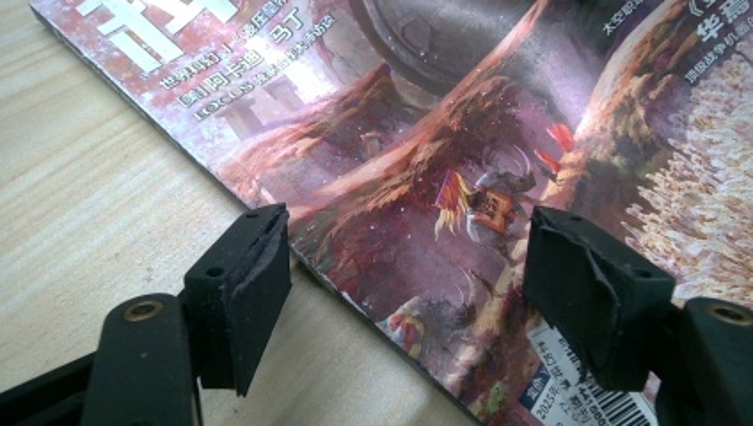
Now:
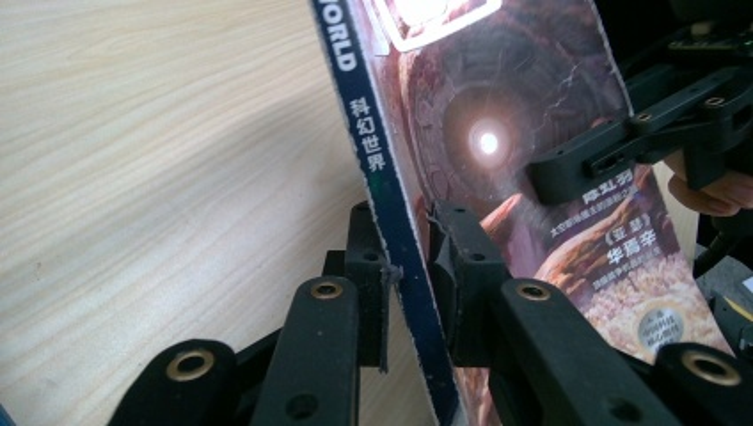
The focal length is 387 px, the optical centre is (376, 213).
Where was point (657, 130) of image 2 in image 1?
moved
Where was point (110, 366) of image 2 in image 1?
[34, 162]
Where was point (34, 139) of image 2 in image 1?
out of view
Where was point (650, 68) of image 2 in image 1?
out of view
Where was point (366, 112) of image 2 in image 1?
moved
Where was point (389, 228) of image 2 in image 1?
moved
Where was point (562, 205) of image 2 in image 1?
moved
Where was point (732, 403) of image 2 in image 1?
on the gripper
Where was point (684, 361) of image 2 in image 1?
on the gripper
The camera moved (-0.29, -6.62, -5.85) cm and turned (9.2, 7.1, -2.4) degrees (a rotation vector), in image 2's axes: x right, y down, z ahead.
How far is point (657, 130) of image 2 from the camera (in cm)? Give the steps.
Match in image 1: it moved, so can't triangulate
Estimated depth ≈ 15.4 cm
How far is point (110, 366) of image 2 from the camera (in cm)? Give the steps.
Match in image 1: (34, 162)
Lens distortion: small
Without the rotation = (34, 162) rotated by (-9.2, -7.1, 2.4) degrees = (-56, 205)
Parallax in x = -56 − 110 = -166 px
Pixels from centre = -56 − 376 = -432 px
Depth = (focal length × move right − pixels from centre × move ahead) / parallax = (387 × (-0.29) − (-432) × (-5.85)) / (-166) = (-112.23 − 2527.2) / (-166) = -2639.43 / (-166) = 15.9 cm
